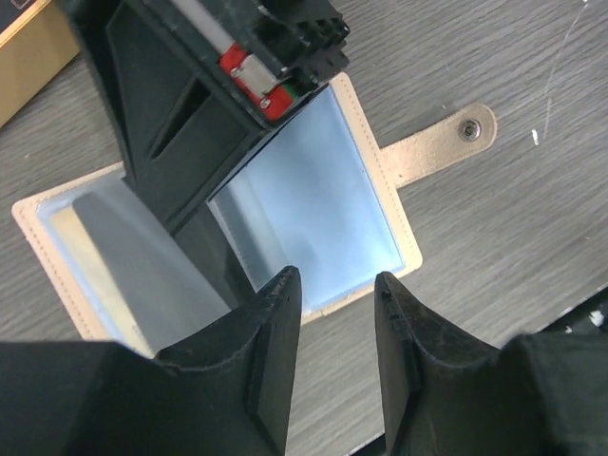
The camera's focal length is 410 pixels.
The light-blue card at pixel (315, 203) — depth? 0.199 m
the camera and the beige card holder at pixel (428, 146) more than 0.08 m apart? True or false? True
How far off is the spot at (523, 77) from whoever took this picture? 0.204 m
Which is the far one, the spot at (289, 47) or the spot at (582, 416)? The spot at (289, 47)
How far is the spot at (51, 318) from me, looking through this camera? 0.196 m
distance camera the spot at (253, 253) 0.200 m
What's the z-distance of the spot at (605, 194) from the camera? 0.213 m
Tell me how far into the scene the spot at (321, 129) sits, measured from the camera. 0.194 m
